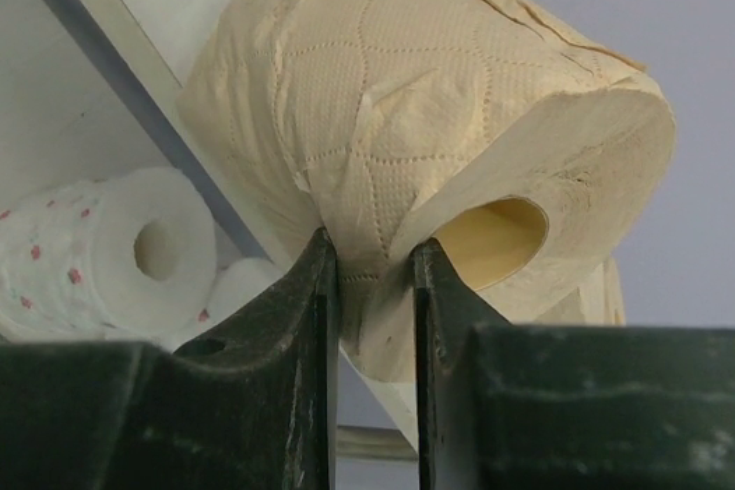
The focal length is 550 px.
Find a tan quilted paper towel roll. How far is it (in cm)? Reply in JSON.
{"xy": [379, 88], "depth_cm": 11.6}
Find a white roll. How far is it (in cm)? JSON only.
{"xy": [109, 257], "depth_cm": 34.0}
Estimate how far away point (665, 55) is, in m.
0.38
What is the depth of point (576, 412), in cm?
3.6
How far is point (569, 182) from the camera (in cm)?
14.2
